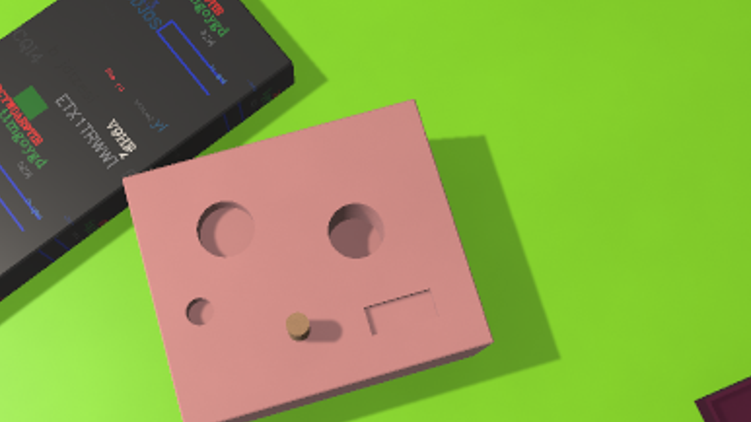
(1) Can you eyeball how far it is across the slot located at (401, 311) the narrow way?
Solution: 1.0 centimetres
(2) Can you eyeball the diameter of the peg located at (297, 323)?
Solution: 0.7 centimetres
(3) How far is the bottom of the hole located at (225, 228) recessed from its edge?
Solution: 0.8 centimetres
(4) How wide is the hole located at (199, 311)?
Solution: 0.9 centimetres
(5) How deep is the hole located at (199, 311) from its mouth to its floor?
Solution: 0.7 centimetres
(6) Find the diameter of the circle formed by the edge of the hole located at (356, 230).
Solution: 1.9 centimetres
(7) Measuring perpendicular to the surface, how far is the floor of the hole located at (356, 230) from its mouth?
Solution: 2.2 centimetres
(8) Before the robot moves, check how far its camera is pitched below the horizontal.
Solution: 75 degrees
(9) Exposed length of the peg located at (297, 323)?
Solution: 1.6 centimetres
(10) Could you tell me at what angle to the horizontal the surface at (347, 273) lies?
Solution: 0 degrees
